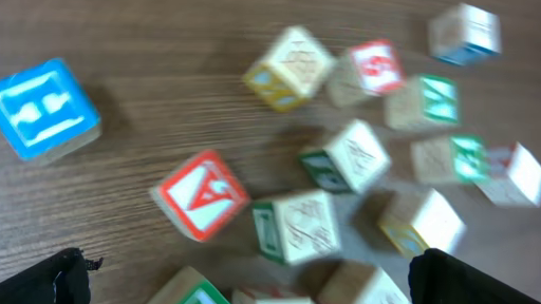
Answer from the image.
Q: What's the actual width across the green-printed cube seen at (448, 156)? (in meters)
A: Something like 0.030 meters.
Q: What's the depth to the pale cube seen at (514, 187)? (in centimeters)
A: The pale cube seen at (514, 187) sits about 23.7 centimeters away.
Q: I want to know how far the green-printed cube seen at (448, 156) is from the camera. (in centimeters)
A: The camera is 21.8 centimeters from the green-printed cube seen at (448, 156).
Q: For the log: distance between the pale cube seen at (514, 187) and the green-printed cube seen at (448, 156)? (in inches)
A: ~2.5 inches
